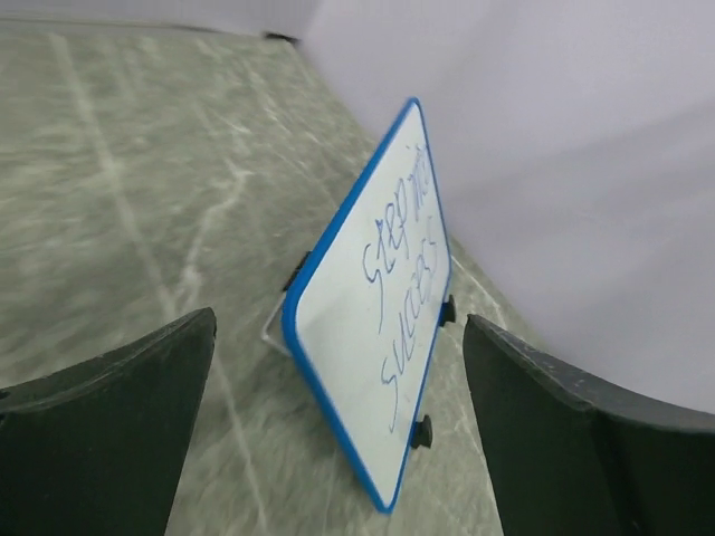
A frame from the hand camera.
the spot at pixel 625,175/the spot at pixel 53,53 closer to camera - the spot at pixel 53,53
the spot at pixel 150,257/the spot at pixel 207,319 closer to camera - the spot at pixel 207,319
the spot at pixel 621,19/the spot at pixel 307,475 closer to camera - the spot at pixel 307,475
viewer distance to the spot at pixel 542,485 - 0.085 metres
real distance the spot at pixel 150,257 to the spot at pixel 53,53 - 0.225 metres
est. distance the spot at pixel 307,475 to the spot at pixel 542,485 - 0.270 metres
measured distance the spot at pixel 625,175 to the spot at pixel 207,319 - 0.539 metres
